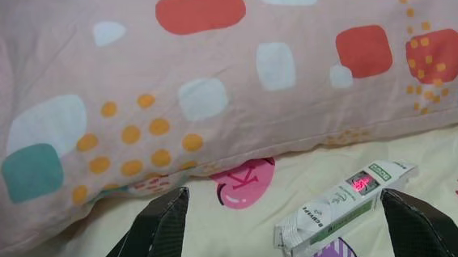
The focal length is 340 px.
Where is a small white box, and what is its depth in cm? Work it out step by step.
Position in the image: (343, 212)
Opposite edges: (331, 187), (354, 218)
Span in the image = sqrt((354 - 331)**2 + (218 - 187)**2) = 39 px
True span ~ 3.7 cm
Distance = focal length * true span / span in the image = 340 * 3.7 / 39 = 32.3 cm
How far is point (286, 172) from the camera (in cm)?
34.9
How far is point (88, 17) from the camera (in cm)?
28.4
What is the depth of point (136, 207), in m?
0.312
